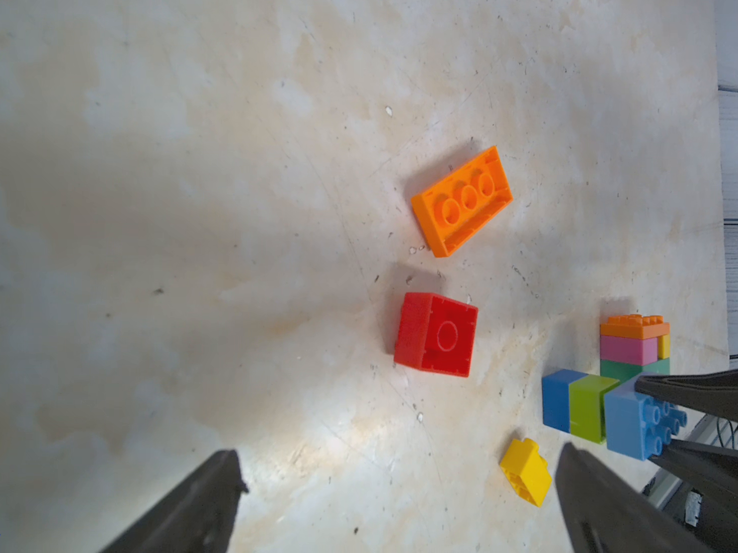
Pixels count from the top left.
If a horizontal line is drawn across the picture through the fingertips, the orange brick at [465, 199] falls above it.
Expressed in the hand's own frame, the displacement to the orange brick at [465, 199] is 0.040m to the right, 0.037m up and 0.115m forward.
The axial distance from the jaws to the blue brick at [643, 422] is 0.072m.
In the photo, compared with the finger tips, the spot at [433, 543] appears lower.
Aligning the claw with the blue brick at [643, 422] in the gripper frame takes 0.142m to the right and 0.070m down.
